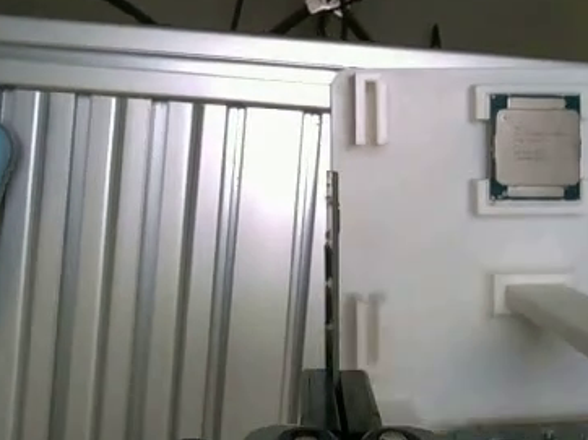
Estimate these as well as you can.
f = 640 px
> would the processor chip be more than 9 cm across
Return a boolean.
false
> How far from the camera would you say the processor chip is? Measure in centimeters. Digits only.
30.7
